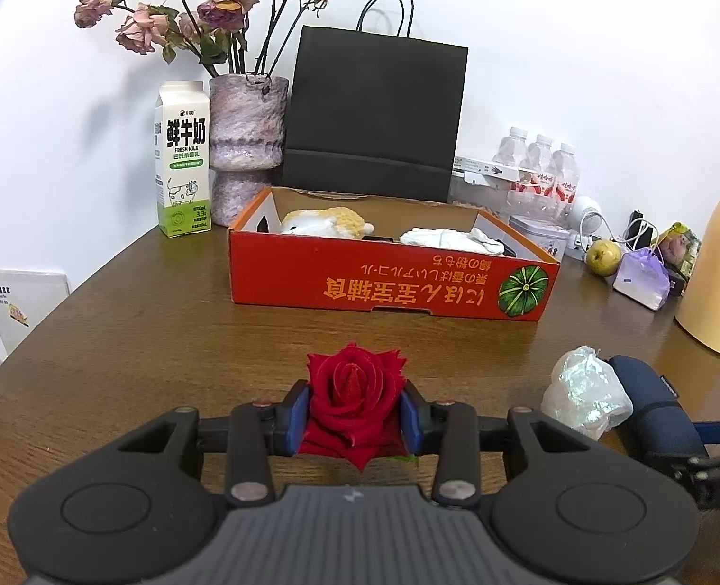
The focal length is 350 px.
the point at (x=595, y=214) z distance from camera - 59.8 centimeters
camera-to-point at (x=230, y=31) distance - 35.0 centimeters
estimated depth of the point at (x=91, y=366) - 20.9 centimeters
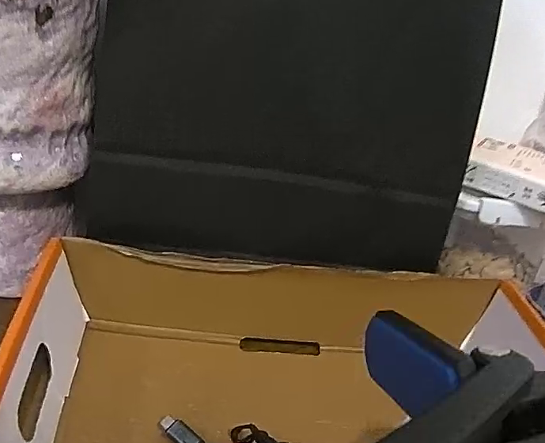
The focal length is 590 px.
the point at (x=100, y=19) z distance from camera - 37.0 centimeters
camera-to-point at (x=4, y=237) distance - 38.9 centimeters
estimated depth of the point at (x=235, y=279) - 39.6 centimeters
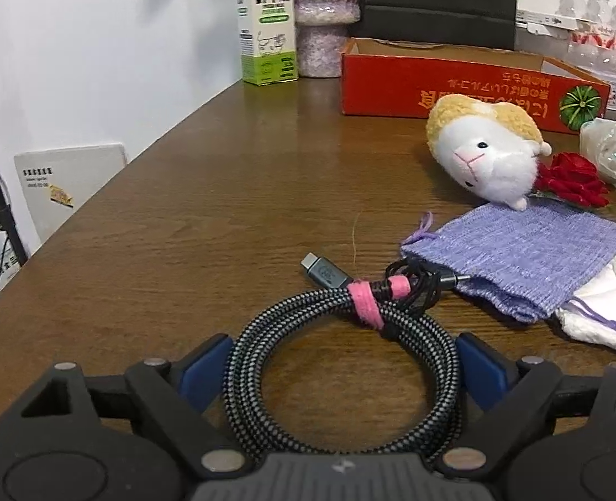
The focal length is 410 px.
the point at (x=215, y=255) z distance from camera - 23.4 centimeters
camera-to-point at (x=248, y=356) distance - 14.4 centimeters
estimated depth of the point at (x=121, y=491) - 4.9 centimeters
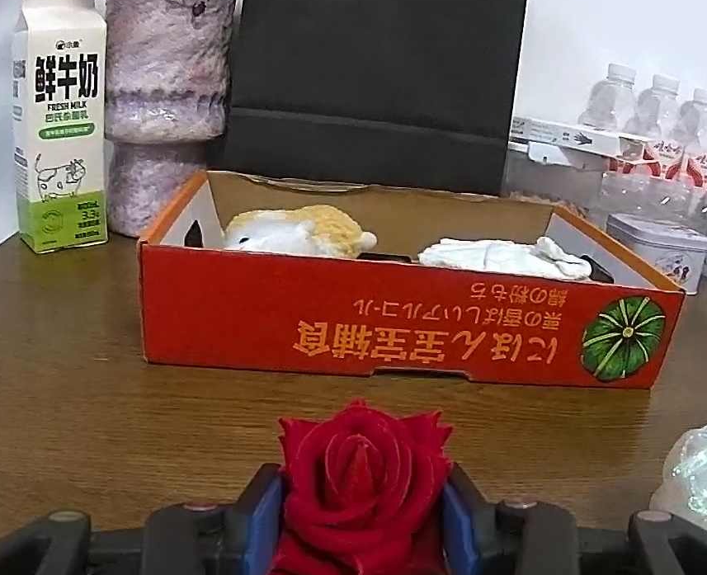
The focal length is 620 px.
the point at (x=6, y=411) z distance from camera - 27.7 centimeters
camera-to-point at (x=349, y=50) distance - 51.7 centimeters
estimated depth of the point at (x=70, y=261) - 48.7 centimeters
